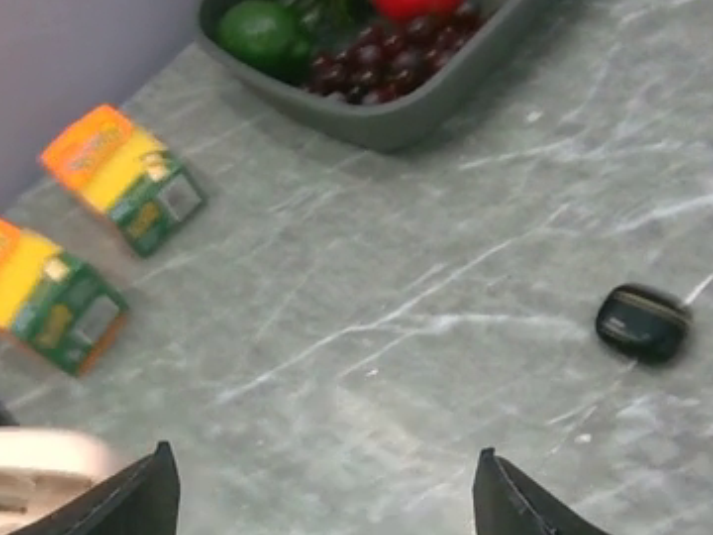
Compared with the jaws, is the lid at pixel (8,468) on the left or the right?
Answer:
That's left.
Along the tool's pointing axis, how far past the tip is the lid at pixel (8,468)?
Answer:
About 1.7 centimeters, forward only.
